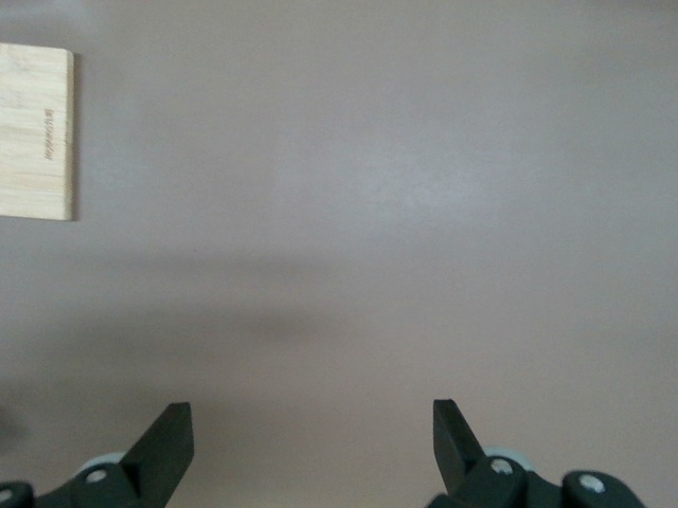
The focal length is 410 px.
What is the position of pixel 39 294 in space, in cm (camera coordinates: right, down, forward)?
(-45.8, 5.9, 61.5)

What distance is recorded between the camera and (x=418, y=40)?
0.57m

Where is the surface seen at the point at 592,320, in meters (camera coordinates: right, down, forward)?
(0.375, 0.096, 0.608)

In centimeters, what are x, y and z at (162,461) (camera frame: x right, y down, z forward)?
(-5.5, 6.3, 12.5)

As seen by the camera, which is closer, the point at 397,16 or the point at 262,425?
the point at 397,16

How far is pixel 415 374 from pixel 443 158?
0.32 meters

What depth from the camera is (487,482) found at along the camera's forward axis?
0.325 ft

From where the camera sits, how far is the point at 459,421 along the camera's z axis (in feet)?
0.42

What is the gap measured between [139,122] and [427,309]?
502 millimetres

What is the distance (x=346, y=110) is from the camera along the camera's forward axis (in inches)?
22.95

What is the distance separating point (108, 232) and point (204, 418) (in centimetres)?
31.8

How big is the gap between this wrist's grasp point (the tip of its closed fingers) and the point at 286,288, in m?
0.45

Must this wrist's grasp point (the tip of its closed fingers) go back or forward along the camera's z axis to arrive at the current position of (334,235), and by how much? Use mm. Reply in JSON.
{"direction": "forward", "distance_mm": 437}

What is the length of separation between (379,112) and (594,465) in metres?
0.63

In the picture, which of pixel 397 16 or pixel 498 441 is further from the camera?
pixel 498 441

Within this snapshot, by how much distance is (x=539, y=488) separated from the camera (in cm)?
10.2

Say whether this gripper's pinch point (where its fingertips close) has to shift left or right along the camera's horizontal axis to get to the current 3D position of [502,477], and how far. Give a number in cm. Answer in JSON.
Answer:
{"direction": "right", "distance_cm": 5.0}

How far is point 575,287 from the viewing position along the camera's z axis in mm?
604

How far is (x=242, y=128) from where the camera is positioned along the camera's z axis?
0.59 metres

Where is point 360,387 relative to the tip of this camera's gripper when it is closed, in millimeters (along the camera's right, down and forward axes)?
(40, 142, 460)

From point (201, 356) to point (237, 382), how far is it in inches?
2.68

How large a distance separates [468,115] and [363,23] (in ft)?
0.64

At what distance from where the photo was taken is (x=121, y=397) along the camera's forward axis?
0.63 meters

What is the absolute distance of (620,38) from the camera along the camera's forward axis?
1.858 ft
